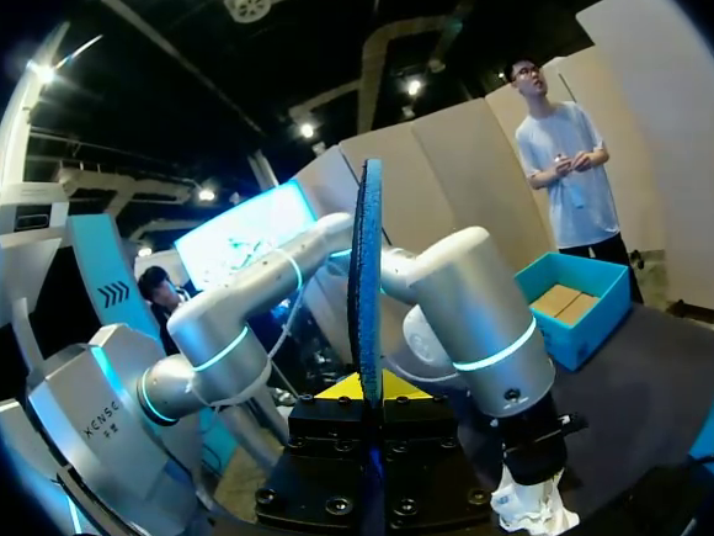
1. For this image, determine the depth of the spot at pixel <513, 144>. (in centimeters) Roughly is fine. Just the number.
188
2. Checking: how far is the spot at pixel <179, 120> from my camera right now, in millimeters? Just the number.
2790
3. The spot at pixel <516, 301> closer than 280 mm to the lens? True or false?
True.
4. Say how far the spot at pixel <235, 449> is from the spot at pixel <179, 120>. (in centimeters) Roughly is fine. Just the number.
445
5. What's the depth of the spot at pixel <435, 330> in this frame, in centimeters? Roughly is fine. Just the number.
23
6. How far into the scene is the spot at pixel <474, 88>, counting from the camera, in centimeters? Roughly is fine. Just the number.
371
